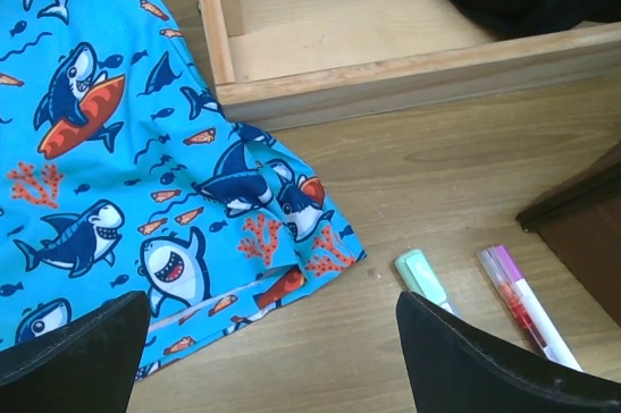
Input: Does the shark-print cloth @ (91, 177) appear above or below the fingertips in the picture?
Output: Above.
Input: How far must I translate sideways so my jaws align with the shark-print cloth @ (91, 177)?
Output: Left by 14.7cm.
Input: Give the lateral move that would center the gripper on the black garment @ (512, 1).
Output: Right by 18.7cm.
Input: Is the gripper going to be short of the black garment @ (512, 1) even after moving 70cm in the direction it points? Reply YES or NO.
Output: NO.
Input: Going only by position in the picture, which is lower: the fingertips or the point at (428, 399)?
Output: The point at (428, 399).
